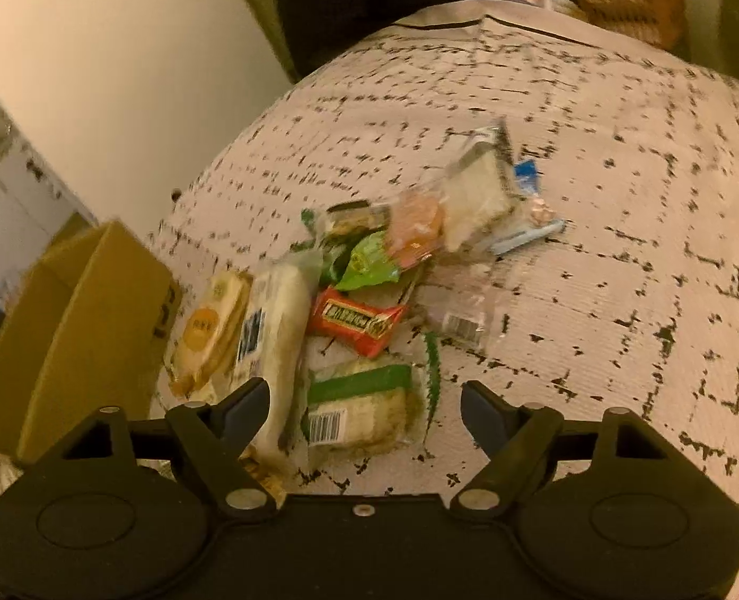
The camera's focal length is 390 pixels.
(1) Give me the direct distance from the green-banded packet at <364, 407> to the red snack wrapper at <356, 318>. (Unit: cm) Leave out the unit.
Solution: 5.2
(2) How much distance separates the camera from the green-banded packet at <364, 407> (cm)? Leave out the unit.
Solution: 17.6
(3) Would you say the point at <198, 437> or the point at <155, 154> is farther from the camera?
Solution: point at <155, 154>
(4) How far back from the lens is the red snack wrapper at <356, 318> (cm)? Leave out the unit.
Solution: 21.0
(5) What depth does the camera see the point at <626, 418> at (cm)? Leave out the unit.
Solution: 7.7
